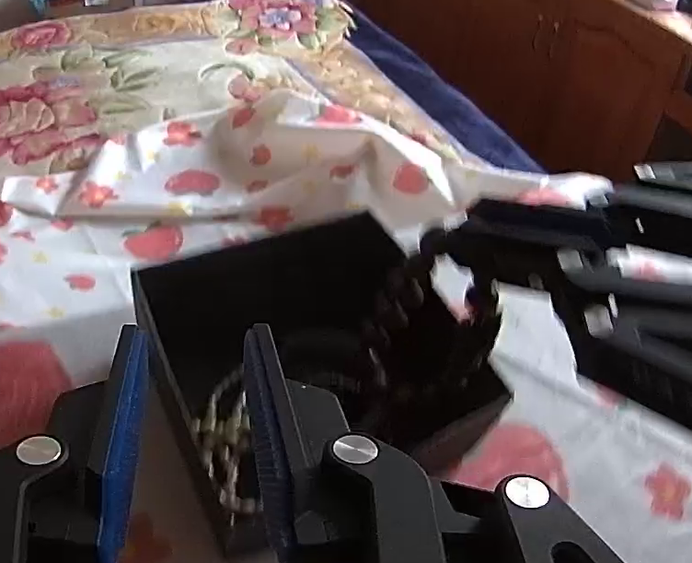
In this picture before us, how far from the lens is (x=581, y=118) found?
141.3 cm

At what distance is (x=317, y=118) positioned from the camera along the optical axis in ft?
2.70

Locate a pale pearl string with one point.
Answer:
[225,432]

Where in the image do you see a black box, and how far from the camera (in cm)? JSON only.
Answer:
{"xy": [271, 282], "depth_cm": 28.6}

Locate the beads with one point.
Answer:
(409, 292)

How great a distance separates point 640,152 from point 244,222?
3.536ft

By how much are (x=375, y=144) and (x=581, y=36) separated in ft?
3.04

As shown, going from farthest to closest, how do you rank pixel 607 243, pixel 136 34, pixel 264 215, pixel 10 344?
pixel 136 34
pixel 264 215
pixel 10 344
pixel 607 243

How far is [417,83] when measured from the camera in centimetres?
114.7

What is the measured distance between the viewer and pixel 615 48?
1.23 m

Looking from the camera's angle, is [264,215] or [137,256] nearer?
[137,256]

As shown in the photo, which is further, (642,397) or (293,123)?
(293,123)

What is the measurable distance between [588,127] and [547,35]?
271 millimetres

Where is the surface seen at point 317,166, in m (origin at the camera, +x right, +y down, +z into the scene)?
(-0.037, -0.156, 0.766)

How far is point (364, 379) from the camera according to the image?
259mm

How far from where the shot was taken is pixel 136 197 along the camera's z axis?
0.75 meters

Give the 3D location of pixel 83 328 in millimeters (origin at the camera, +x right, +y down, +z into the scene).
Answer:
(-139, 28, 282)

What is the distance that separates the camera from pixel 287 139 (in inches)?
32.00

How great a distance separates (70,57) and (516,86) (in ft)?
4.02

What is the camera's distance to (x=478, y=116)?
1.09 meters
